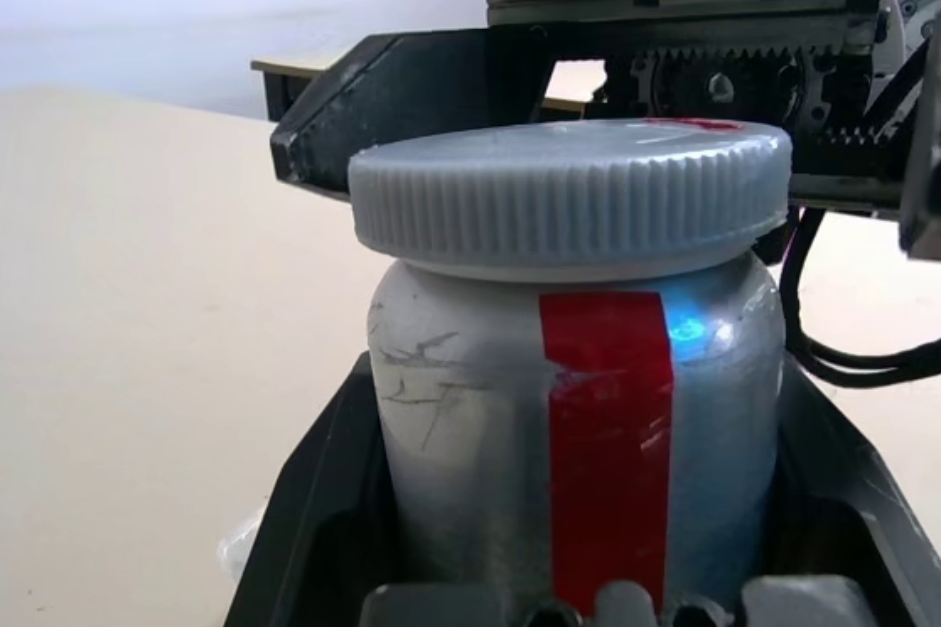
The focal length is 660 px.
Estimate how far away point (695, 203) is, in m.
0.07
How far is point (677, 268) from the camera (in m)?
0.07
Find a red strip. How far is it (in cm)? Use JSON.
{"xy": [607, 339], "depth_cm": 7.0}
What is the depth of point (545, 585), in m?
0.08
